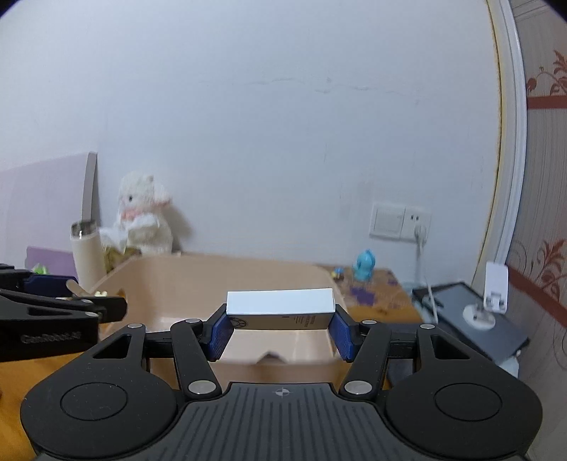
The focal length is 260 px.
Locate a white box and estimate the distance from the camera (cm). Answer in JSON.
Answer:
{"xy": [280, 306], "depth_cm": 12.8}

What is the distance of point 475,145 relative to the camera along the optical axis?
0.555 metres

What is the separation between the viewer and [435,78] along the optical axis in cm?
50.1

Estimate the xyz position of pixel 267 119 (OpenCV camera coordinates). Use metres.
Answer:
(-0.033, -0.307, 0.579)

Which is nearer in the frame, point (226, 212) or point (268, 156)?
point (268, 156)

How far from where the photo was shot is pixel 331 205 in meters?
0.645

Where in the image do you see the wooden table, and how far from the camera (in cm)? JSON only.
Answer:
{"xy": [383, 294], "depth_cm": 55.6}

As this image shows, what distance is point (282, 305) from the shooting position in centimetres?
12.8

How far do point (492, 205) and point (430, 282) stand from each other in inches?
12.44

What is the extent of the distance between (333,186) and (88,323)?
60.0 centimetres

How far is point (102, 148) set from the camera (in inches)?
23.95

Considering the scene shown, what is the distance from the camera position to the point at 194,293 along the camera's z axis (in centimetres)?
40.1

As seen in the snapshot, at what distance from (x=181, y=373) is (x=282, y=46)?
0.688m

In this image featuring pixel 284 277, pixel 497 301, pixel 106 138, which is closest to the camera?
pixel 284 277

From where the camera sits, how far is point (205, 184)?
0.642 m

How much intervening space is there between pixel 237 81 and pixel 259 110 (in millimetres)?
95

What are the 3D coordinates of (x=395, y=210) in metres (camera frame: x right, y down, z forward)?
(0.295, -0.098, 0.637)

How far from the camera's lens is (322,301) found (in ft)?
0.424

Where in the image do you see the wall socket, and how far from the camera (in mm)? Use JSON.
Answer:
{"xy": [400, 222], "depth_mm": 645}

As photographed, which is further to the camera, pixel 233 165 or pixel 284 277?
pixel 233 165
